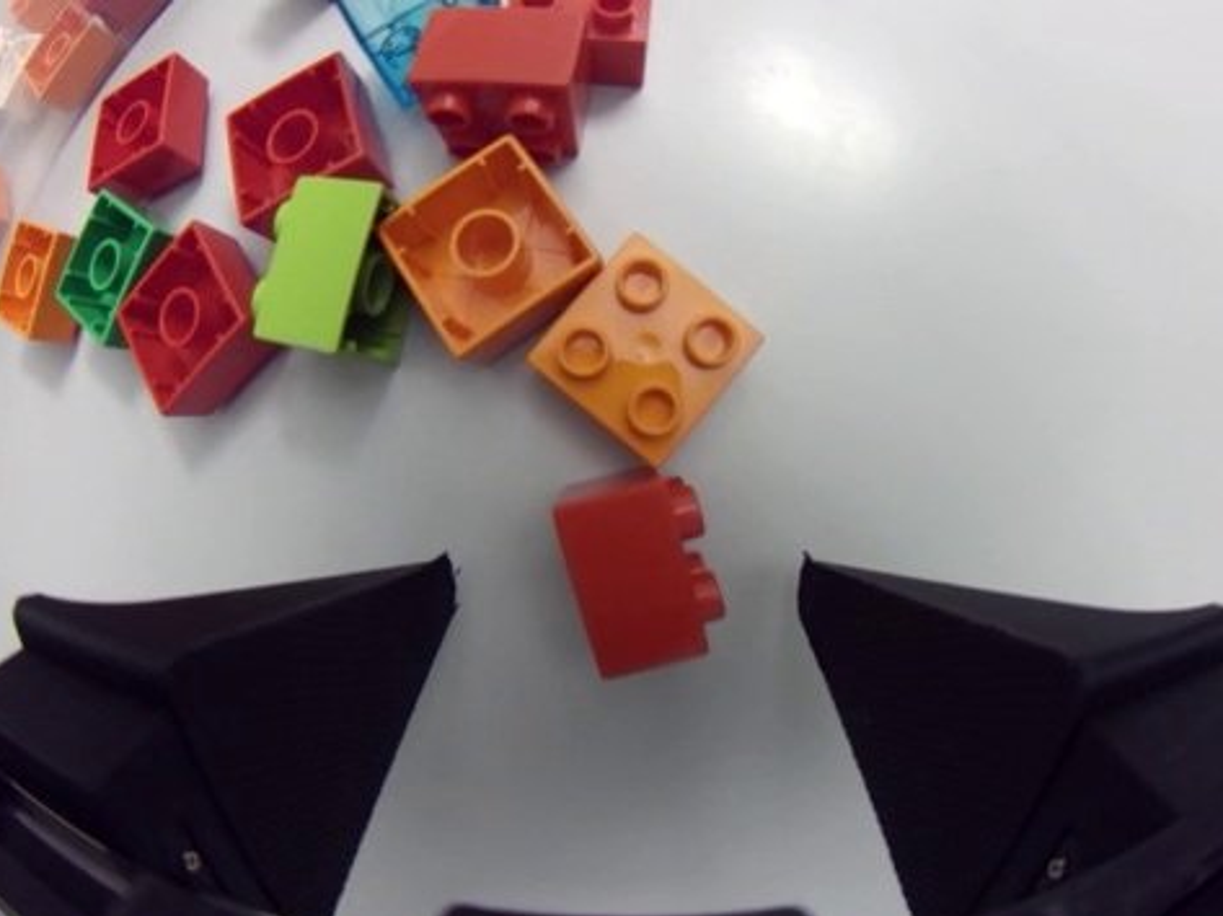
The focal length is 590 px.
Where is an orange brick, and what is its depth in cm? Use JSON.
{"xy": [645, 350], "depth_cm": 10.5}
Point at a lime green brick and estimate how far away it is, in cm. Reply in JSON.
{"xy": [329, 309], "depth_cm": 9.1}
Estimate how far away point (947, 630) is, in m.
0.06
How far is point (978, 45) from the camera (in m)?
0.12
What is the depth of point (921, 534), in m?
0.12
